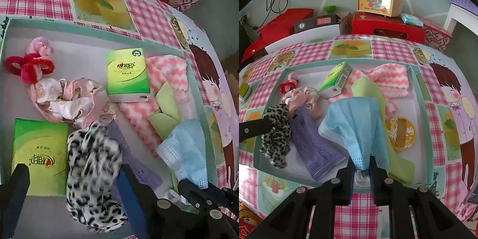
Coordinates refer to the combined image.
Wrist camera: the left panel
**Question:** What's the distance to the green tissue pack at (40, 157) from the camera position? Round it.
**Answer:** 14 centimeters.

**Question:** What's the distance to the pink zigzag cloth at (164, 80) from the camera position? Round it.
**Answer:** 24 centimeters.

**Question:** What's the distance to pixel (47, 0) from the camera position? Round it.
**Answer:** 22 centimeters.

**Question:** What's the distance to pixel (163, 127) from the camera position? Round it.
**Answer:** 22 centimeters.

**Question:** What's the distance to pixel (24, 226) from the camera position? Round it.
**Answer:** 13 centimeters.

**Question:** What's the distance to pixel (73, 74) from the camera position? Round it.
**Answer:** 21 centimeters.

